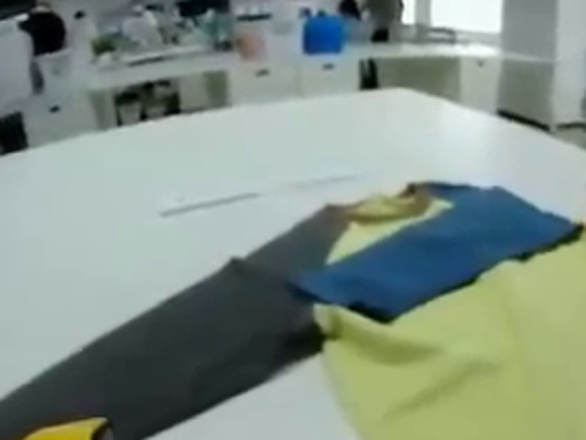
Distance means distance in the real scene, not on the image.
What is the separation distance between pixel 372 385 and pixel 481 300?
0.417ft

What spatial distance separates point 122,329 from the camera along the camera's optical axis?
331 millimetres

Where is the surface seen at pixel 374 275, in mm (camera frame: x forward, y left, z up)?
(360, -68, -46)

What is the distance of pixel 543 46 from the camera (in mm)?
3642

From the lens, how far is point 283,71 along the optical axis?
2.433 meters

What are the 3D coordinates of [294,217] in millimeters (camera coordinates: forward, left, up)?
(496, -1, 2)

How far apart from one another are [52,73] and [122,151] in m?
1.729

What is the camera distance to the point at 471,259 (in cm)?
36.9

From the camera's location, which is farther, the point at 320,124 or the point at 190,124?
the point at 190,124

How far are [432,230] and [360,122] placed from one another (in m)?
0.501

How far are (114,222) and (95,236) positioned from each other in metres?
0.039

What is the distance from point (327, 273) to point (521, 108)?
14.240 ft

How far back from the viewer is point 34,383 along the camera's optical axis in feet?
0.905

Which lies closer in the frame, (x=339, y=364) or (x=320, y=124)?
(x=339, y=364)

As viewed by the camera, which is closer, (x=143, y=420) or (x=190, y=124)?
(x=143, y=420)

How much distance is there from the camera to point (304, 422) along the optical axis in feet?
0.792

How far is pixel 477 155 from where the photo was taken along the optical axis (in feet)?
2.166

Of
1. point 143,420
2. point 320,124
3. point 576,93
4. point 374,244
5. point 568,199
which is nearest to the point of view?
point 143,420

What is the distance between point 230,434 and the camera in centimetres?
23.6

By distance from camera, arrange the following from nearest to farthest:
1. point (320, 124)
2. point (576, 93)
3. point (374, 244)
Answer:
point (374, 244) → point (320, 124) → point (576, 93)

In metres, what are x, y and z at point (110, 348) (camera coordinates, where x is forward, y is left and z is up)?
(0.312, 0.146, -0.096)

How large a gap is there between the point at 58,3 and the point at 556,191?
6973mm

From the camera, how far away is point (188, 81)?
4696mm
